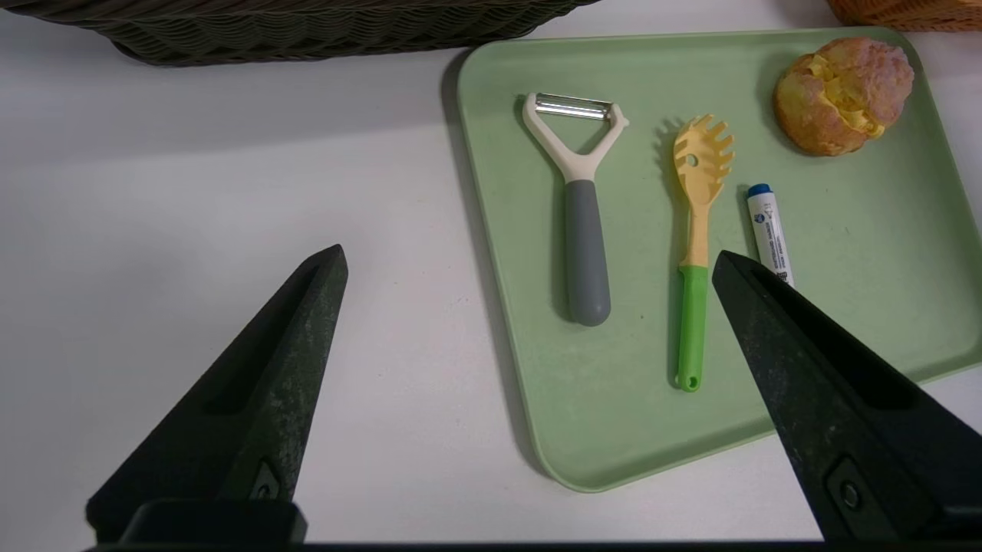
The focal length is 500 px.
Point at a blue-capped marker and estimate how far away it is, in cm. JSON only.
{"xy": [767, 231], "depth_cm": 32.1}
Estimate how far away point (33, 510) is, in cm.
21.7
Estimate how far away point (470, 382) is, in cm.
27.4
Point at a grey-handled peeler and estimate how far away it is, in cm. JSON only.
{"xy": [583, 222], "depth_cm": 28.6}
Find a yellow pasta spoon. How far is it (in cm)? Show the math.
Location: (695, 245)
Endpoints: (702, 116), (702, 360)
Apparent size = 360 - 116 = 244 px
Real size ≈ 16.1 cm
Distance = focal length · real size / apparent size = 500 · 16.1 / 244 = 33.0 cm
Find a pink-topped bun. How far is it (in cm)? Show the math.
Location: (843, 96)
Endpoints: (821, 47), (867, 141)
Apparent size = √((867 - 821)² + (141 - 47)²) = 105 px
Real size ≈ 7.1 cm
Distance = focal length · real size / apparent size = 500 · 7.1 / 105 = 33.8 cm
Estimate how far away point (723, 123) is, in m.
0.33
